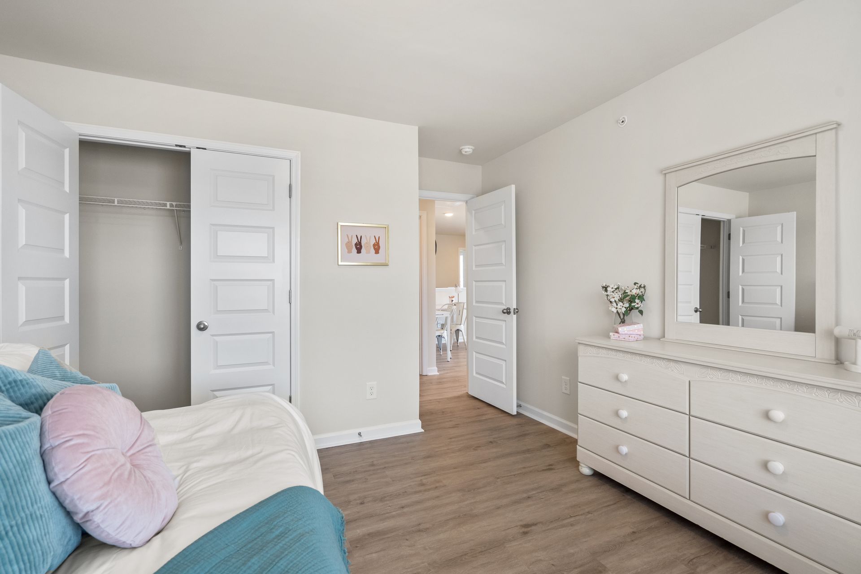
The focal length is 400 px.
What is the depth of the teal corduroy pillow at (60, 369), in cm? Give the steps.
Opposite edges: (31, 363), (98, 382)
Physical span ~ 20.2 cm
Apparent span = sqrt((98 - 31)**2 + (382 - 363)**2) = 70 px
Distance = focal length * physical span / apparent span = 400 * 20.2 / 70 = 115.4 cm
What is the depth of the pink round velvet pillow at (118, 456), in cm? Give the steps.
Opposite edges: (108, 389), (108, 544)
Physical span ~ 32.2 cm
Apparent span = 544 - 389 = 155 px
Distance = focal length * physical span / apparent span = 400 * 32.2 / 155 = 83.1 cm
